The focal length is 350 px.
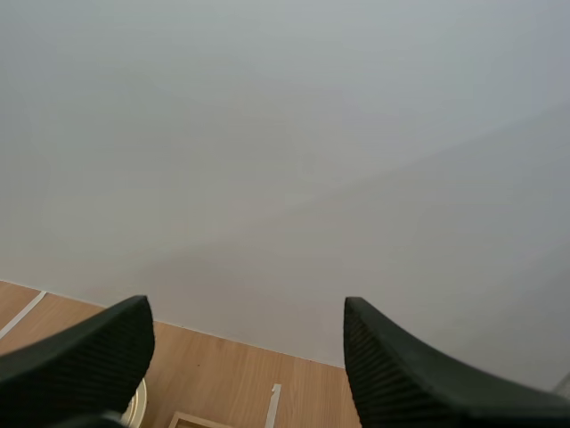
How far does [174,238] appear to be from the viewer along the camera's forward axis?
19.55 inches

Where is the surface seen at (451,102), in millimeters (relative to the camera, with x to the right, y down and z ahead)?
(161, -113, 336)

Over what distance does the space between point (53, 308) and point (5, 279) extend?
120 mm

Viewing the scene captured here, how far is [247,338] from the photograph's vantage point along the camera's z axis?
591 millimetres

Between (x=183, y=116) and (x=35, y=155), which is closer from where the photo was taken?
(x=183, y=116)

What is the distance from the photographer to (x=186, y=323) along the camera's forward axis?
59.8 centimetres

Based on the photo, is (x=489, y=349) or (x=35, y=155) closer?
(x=35, y=155)

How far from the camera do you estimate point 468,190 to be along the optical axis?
38.1cm

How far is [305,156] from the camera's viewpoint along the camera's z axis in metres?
0.394

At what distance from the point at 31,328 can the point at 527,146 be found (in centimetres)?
74.0

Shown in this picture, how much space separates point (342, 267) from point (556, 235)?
251 millimetres

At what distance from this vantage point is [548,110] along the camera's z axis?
32.5 centimetres

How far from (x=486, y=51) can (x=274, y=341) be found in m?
0.495

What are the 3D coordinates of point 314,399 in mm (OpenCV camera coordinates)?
(43, 283, 533)

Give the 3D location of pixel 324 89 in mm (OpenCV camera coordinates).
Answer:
(38, -130, 350)

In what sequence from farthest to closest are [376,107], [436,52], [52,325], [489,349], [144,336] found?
1. [52,325]
2. [489,349]
3. [376,107]
4. [436,52]
5. [144,336]

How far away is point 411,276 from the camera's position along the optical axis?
0.459 meters

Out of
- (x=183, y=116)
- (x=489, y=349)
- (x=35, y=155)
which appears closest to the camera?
(x=183, y=116)

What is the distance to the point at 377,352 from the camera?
0.083 metres

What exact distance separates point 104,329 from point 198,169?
35.6cm

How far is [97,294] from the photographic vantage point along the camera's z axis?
1.970 feet

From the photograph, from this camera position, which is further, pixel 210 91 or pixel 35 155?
pixel 35 155

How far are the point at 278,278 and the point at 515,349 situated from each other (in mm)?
360
